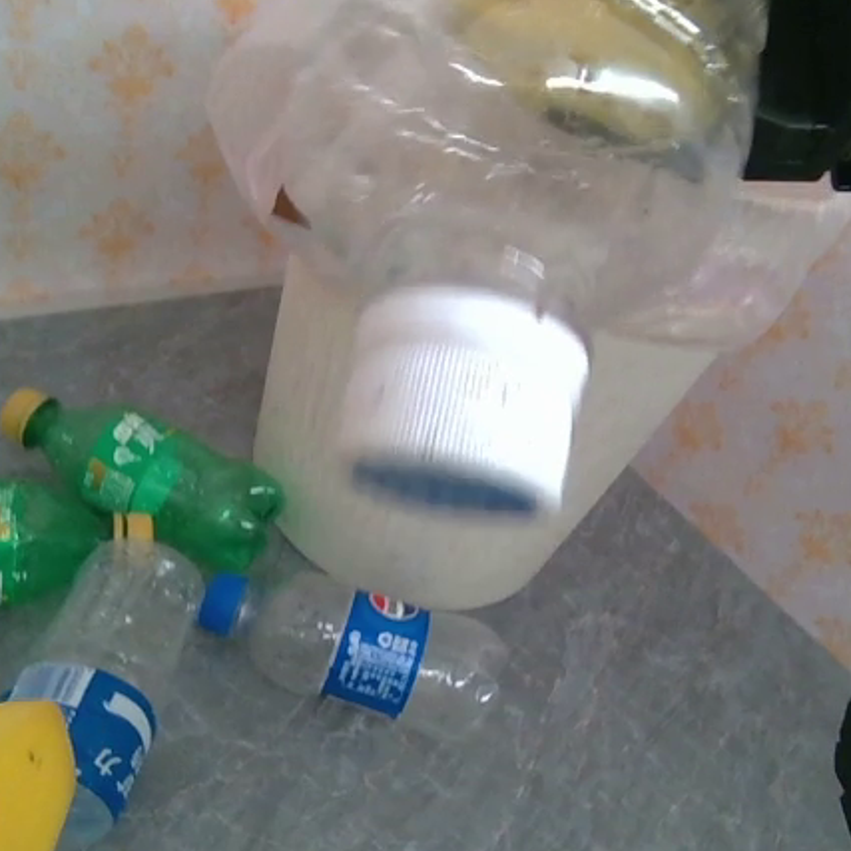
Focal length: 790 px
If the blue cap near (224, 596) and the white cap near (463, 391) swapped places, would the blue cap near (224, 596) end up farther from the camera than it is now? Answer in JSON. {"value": "no"}
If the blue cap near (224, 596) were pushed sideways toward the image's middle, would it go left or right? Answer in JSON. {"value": "right"}
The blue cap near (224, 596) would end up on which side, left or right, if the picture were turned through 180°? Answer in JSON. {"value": "right"}
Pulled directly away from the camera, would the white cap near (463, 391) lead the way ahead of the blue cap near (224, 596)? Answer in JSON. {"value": "no"}
